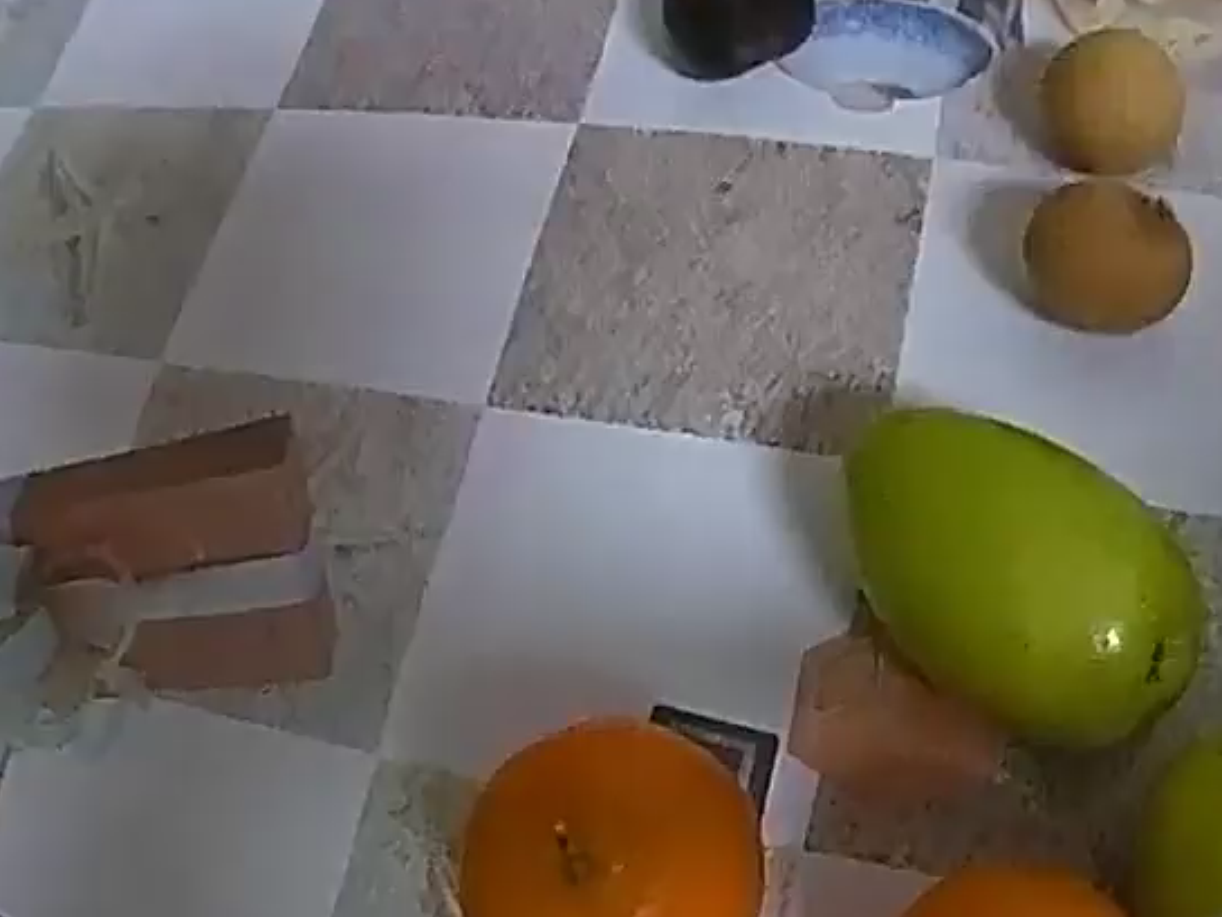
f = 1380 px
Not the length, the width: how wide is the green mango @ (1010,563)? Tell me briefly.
I'd say 35 mm.
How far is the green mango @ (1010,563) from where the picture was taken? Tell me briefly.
169 mm.
